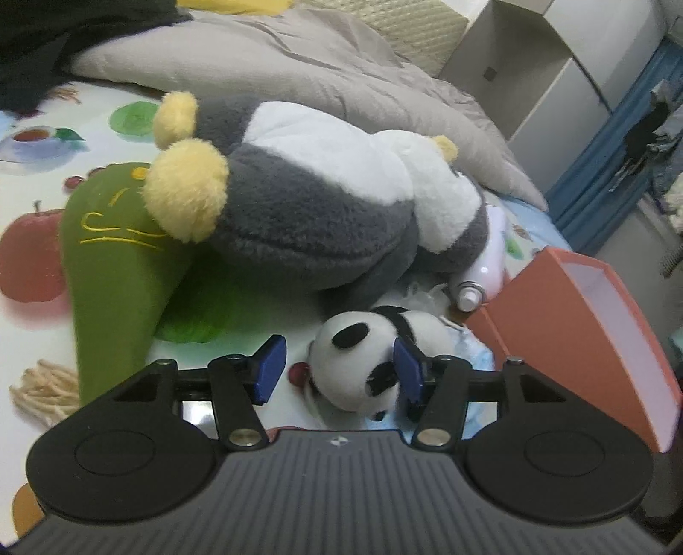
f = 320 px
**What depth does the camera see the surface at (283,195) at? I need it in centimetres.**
About 15.2 cm

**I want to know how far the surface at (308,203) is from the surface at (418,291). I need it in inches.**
About 7.2 in

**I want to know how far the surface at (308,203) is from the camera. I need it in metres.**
About 0.158 m

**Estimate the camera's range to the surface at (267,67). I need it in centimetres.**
About 36.7 cm

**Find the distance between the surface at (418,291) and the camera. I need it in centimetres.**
About 30.6 cm

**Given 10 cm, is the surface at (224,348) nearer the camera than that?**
No

